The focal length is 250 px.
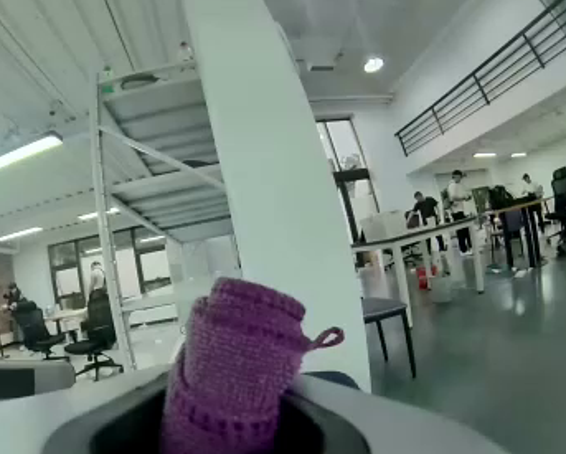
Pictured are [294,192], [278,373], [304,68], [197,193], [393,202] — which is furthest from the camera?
[393,202]

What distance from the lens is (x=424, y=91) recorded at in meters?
5.223

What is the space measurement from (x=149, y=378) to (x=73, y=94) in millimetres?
2644

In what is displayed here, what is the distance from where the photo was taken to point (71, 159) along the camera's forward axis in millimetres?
2411

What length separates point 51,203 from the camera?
3103 millimetres

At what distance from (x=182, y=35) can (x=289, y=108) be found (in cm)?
163.5

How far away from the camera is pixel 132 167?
10.635 feet

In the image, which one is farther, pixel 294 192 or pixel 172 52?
pixel 172 52

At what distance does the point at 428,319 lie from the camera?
2.020 meters

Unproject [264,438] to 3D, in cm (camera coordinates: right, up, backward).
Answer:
(-0.2, -6.5, -6.3)

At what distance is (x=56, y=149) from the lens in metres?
2.114

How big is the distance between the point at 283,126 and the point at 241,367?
615 mm

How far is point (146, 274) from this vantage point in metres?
4.582

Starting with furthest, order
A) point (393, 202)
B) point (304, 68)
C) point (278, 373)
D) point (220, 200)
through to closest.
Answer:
point (393, 202) → point (304, 68) → point (220, 200) → point (278, 373)

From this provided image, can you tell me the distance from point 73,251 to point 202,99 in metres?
4.093

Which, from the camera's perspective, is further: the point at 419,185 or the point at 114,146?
the point at 419,185

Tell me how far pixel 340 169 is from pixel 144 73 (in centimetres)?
610.0

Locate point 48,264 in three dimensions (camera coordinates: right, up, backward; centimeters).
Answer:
(-407.2, -64.4, -315.2)

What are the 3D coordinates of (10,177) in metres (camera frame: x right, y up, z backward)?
(-3.515, 0.750, -2.063)

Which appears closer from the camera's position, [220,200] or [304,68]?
[220,200]

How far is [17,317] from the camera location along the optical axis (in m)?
2.051

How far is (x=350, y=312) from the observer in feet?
1.869

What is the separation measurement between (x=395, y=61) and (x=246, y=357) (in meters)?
6.764
